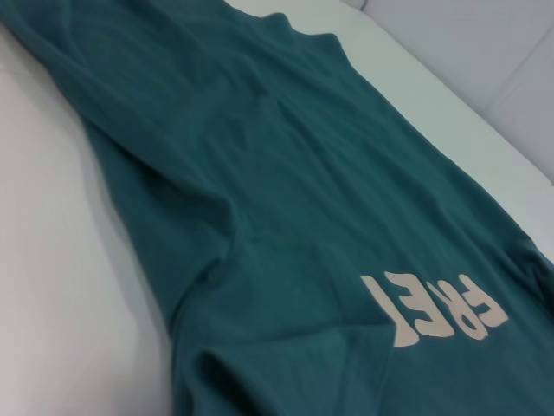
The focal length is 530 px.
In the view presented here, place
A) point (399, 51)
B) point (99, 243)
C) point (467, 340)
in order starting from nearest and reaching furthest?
point (99, 243)
point (467, 340)
point (399, 51)

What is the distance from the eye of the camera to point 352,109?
1.938 ft

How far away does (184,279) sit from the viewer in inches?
9.70

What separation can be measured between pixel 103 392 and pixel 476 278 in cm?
32.1

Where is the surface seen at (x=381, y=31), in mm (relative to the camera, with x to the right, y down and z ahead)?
(227, -373, 1100)

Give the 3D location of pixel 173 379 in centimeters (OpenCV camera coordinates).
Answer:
(-4.0, 6.8, 21.6)

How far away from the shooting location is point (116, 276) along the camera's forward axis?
0.798 feet

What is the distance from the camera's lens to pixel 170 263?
25.3 cm

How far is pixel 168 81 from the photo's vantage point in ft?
1.387

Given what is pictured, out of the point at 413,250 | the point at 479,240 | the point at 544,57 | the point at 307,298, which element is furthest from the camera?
the point at 544,57

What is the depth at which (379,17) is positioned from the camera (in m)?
1.141

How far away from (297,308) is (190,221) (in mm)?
72

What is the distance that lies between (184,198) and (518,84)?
32.25 inches

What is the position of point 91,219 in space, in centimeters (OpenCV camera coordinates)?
(-8.9, 0.4, 26.2)

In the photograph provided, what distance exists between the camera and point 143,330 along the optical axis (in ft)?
0.747

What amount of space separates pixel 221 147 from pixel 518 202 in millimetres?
448

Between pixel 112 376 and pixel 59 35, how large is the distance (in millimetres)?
277

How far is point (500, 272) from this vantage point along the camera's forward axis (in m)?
0.456

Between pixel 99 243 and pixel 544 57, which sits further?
pixel 544 57

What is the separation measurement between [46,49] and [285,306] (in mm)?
233

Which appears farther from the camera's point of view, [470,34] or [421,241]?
[470,34]

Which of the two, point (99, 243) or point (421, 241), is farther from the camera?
point (421, 241)

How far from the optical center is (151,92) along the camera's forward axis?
15.55 inches
